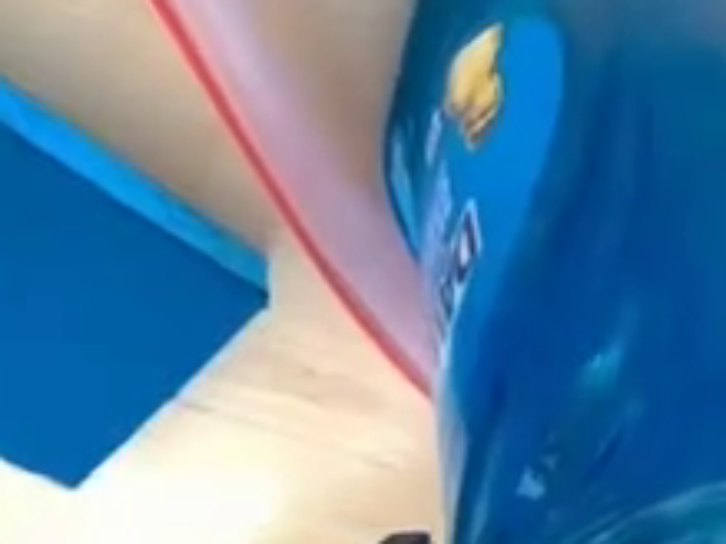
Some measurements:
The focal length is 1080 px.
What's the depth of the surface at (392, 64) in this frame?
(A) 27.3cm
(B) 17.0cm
B
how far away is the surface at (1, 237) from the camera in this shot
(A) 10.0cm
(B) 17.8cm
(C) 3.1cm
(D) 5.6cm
B
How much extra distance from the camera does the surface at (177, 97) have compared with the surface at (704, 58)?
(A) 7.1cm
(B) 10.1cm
A
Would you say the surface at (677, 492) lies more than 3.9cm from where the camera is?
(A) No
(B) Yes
B
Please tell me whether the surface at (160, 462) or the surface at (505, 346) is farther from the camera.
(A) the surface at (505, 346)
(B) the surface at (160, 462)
B
